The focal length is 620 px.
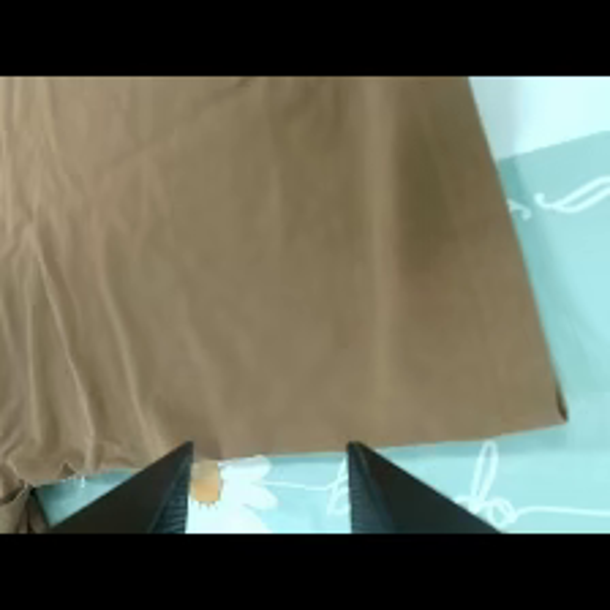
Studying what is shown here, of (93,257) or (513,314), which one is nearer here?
(513,314)

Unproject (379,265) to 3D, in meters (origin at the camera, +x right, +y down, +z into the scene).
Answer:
(0.050, -0.032, 0.270)

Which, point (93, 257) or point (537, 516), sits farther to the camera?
point (93, 257)

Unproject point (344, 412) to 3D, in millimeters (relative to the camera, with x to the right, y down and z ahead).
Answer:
(39, 36, 303)

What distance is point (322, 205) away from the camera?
282 mm

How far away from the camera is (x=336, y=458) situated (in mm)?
313

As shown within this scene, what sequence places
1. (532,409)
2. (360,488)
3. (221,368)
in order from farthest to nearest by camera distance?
(221,368) > (532,409) > (360,488)

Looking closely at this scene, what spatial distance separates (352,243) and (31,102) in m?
0.253

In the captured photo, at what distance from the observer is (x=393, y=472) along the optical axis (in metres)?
0.168

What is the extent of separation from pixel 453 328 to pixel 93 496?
0.326 m

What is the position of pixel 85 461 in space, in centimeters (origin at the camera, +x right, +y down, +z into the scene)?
(-12.9, 8.9, 45.0)

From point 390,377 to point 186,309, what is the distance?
0.129 metres

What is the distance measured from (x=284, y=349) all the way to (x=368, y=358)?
0.048 m

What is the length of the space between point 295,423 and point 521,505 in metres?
0.115

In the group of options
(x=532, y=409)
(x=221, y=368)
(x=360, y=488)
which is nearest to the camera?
(x=360, y=488)

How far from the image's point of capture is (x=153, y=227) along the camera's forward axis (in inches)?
13.98

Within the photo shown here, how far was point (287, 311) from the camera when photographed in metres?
0.308

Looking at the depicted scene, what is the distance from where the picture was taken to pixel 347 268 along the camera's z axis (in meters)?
0.280

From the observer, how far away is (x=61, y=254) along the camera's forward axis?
420 millimetres

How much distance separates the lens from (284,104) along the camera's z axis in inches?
11.14

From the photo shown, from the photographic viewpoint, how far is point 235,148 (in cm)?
30.9

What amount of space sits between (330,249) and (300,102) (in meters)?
0.066

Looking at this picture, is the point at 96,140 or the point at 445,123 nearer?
the point at 445,123
